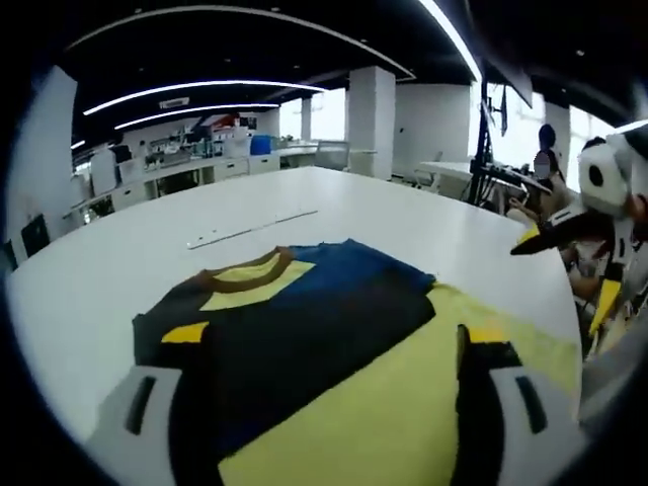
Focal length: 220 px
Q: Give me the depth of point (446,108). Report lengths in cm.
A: about 335.4 centimeters
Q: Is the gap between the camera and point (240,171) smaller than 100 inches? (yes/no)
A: yes
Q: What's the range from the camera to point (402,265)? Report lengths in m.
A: about 0.262 meters
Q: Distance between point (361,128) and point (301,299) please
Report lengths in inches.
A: about 170.2 inches
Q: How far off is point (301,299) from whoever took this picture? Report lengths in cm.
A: about 21.8 centimeters
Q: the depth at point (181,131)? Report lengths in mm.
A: about 4096 millimeters
